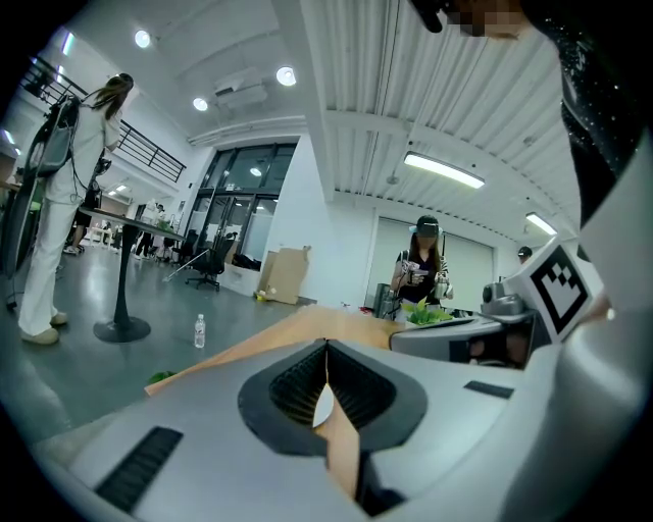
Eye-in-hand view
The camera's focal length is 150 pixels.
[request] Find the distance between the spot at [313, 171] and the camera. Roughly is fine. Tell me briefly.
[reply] Estimated at 11 feet.
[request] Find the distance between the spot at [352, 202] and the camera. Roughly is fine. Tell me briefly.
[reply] Estimated at 11 feet.
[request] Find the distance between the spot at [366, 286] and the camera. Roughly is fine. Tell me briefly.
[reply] Estimated at 10 feet.
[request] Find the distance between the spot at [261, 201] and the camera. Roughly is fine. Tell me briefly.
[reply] Estimated at 13 feet.
